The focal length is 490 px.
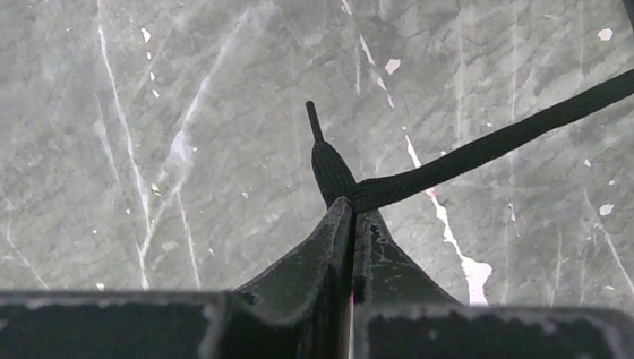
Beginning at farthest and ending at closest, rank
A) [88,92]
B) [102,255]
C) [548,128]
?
1. [102,255]
2. [88,92]
3. [548,128]

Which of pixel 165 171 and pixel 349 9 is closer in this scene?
pixel 349 9

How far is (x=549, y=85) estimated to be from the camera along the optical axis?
0.794ft

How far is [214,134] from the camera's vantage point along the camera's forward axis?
269mm

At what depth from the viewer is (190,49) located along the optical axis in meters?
0.26

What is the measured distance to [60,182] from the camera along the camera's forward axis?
0.29m

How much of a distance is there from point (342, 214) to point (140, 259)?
0.655 feet

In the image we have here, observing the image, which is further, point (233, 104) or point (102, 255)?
point (102, 255)

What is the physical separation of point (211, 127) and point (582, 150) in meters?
0.20

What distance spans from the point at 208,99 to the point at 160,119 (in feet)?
0.10

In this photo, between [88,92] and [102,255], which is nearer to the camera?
[88,92]

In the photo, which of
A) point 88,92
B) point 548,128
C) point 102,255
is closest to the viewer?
point 548,128

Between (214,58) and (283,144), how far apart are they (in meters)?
0.06

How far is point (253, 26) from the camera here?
0.25 metres

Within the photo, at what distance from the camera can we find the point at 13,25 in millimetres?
268

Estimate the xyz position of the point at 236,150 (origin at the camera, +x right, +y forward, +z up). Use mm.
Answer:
(-43, 270, 16)

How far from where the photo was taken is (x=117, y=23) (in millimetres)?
262

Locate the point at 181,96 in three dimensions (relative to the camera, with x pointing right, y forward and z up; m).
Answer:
(-0.071, 0.267, 0.044)

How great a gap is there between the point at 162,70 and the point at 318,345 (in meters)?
0.23

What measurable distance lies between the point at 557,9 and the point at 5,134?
0.30 m

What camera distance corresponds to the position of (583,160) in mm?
249

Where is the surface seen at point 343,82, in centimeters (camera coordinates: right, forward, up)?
(1.4, 25.5, 5.1)

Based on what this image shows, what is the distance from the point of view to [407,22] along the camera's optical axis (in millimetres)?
244
